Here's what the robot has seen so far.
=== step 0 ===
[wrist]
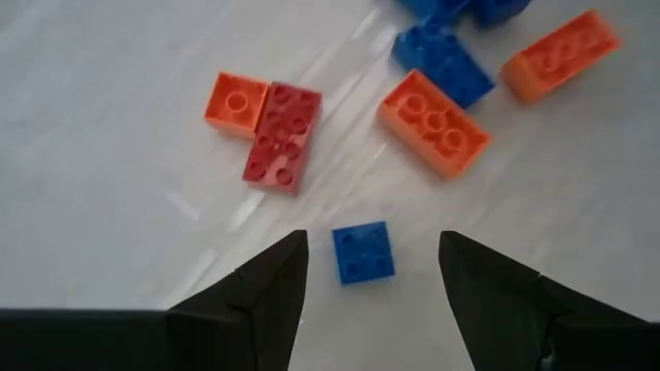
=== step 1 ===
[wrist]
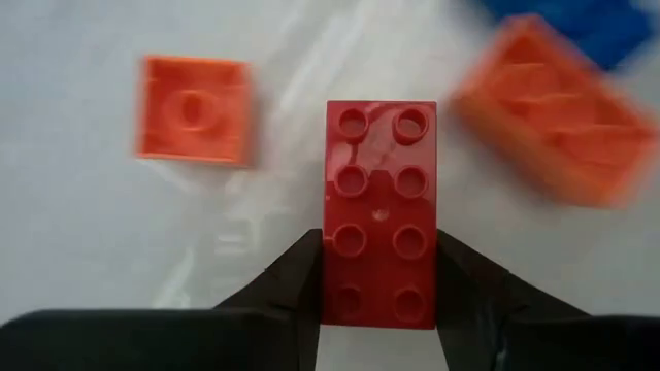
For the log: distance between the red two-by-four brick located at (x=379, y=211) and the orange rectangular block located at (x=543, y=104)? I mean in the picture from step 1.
Best guess: 6.7 cm.
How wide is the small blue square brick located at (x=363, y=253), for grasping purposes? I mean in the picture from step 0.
About 3.0 cm.
